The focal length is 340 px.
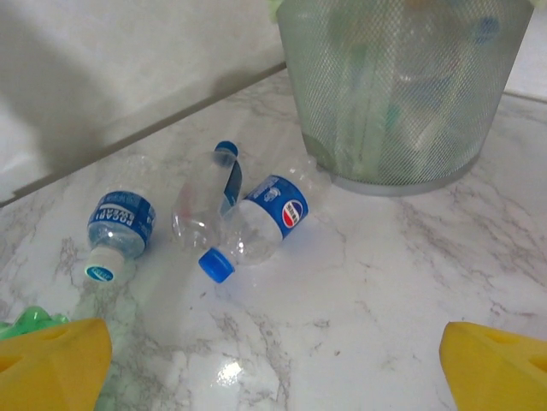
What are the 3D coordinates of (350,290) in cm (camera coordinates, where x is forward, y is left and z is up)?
(29.4, -6.8, -7.2)

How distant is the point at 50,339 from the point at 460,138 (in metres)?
0.353

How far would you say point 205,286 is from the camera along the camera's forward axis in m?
0.326

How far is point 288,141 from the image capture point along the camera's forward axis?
0.488 m

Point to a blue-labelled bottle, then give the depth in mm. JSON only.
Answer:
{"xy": [265, 218], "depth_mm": 312}

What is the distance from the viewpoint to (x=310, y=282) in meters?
0.308

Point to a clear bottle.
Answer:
[203,201]

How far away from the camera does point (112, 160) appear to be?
0.545 metres

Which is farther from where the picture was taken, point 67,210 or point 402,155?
point 67,210

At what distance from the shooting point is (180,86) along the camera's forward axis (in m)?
0.660

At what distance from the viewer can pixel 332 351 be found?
0.259m

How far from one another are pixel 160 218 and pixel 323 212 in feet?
0.654

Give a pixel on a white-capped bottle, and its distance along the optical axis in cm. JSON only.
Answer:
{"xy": [118, 229], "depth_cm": 33.5}

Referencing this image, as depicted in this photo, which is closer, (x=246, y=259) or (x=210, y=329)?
(x=210, y=329)

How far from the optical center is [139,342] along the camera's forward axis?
11.58 inches

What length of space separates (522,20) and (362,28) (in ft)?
0.433

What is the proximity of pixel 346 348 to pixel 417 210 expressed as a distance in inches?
6.57

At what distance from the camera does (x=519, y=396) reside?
6.6cm

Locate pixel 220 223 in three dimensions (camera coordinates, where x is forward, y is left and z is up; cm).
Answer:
(32.1, 5.1, -1.5)

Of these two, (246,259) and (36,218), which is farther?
(36,218)
